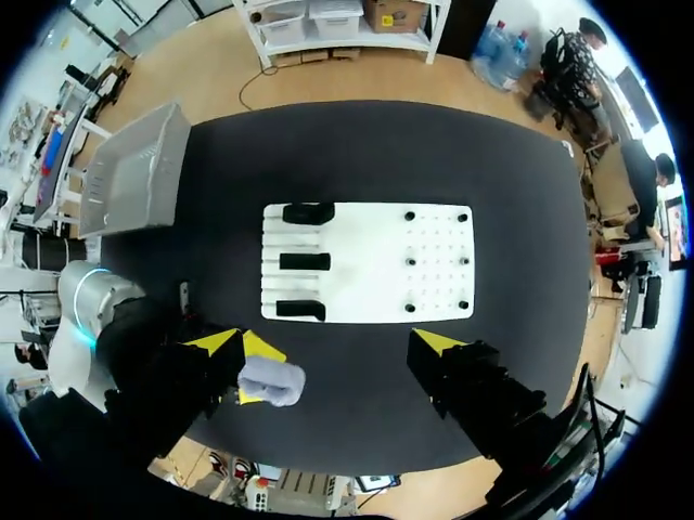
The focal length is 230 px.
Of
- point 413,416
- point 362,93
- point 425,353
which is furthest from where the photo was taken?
point 362,93

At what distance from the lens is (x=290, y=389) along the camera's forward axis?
0.14 meters

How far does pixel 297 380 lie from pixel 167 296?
1.093ft

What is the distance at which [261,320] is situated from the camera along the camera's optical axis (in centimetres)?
30.8

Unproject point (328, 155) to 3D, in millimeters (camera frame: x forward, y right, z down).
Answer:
(314, -8, -142)

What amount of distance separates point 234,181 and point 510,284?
0.46 m

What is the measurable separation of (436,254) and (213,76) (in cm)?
204.3

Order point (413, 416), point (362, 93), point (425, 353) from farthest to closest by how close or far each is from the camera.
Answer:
1. point (362, 93)
2. point (413, 416)
3. point (425, 353)

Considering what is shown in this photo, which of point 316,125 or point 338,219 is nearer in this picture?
point 338,219

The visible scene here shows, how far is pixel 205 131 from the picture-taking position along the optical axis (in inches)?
13.51

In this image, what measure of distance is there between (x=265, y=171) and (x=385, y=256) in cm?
21.5

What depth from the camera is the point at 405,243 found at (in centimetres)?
29.0

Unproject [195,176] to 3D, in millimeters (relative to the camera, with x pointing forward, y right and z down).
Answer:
(337, -243, -136)

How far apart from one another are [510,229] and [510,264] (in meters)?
0.06

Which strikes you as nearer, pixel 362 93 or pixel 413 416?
pixel 413 416

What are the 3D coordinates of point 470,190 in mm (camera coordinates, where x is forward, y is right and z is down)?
(290, 203, -94)

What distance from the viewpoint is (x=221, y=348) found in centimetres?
8.2

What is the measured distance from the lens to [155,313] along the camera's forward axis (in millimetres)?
160

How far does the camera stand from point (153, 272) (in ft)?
1.09

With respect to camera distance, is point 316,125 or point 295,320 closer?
point 295,320

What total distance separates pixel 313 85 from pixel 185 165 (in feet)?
3.96

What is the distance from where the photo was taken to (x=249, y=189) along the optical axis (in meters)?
0.32

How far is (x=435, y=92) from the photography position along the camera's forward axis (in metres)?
1.07
